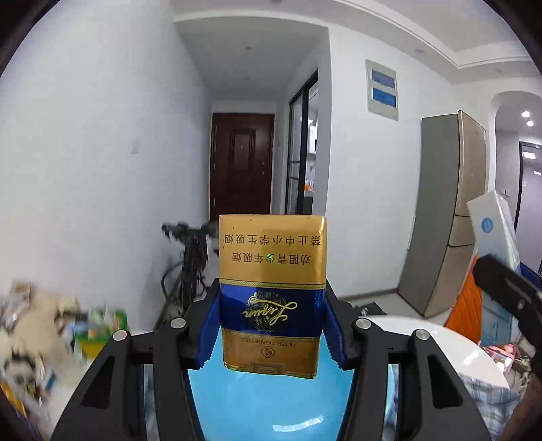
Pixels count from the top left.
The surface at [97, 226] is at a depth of 68 centimeters.
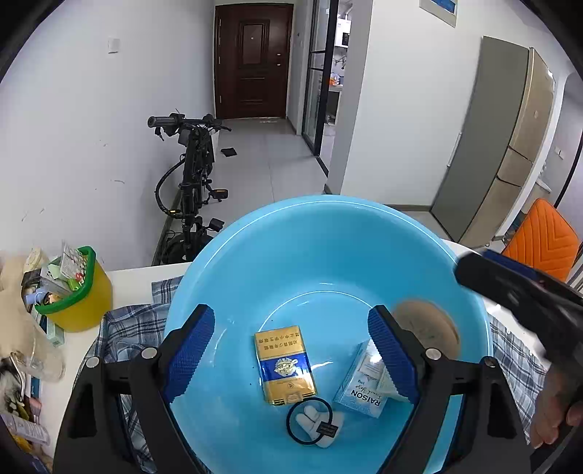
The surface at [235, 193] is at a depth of 175 centimeters.
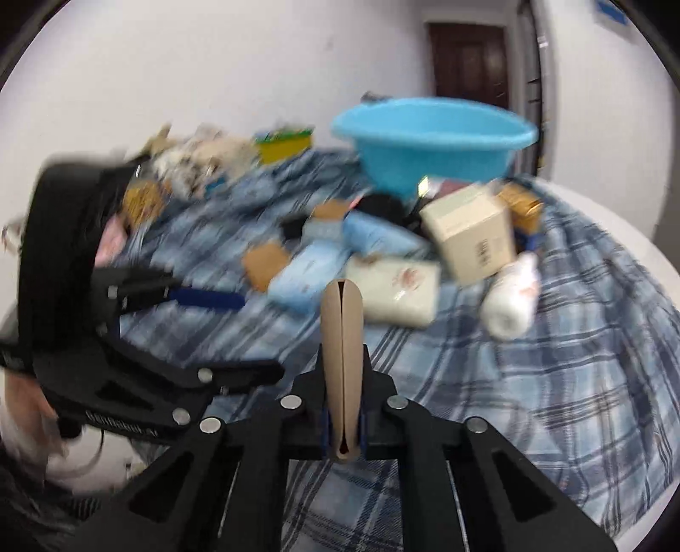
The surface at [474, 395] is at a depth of 12 centimeters.
